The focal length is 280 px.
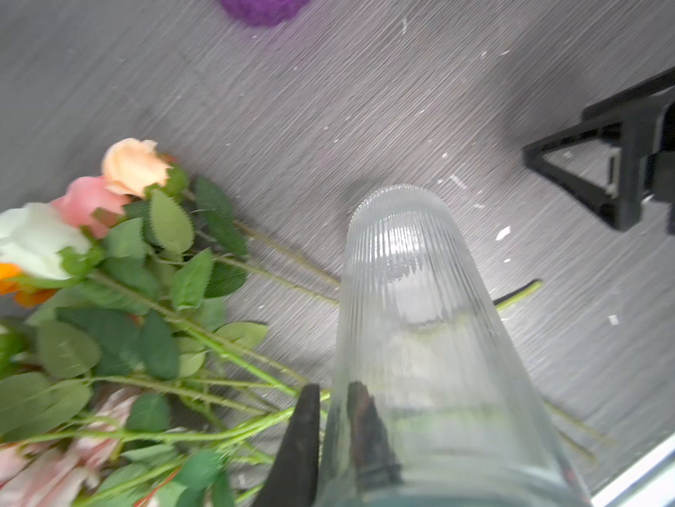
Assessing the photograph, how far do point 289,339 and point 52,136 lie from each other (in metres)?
0.29

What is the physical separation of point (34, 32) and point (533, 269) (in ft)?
1.69

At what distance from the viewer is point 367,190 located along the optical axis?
0.25 meters

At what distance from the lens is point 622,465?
0.842ft

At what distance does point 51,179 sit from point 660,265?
0.56 m

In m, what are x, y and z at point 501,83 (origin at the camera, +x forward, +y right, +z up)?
(0.243, 0.142, 0.138)

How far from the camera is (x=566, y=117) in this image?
0.24m

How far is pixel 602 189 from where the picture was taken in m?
0.18

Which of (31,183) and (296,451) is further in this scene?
(31,183)

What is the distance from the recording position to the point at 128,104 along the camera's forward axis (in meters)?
0.26

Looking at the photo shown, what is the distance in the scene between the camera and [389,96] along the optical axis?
0.815 ft

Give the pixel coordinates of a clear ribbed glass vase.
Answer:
(411, 307)

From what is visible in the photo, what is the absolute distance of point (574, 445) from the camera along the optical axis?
10.17 inches

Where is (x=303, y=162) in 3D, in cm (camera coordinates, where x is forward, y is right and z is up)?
(25.5, -3.1, 7.8)

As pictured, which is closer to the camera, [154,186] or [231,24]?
[154,186]

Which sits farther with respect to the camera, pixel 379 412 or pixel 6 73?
pixel 6 73

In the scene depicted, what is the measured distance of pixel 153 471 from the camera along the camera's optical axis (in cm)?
23.9

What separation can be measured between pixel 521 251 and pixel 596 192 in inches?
2.99
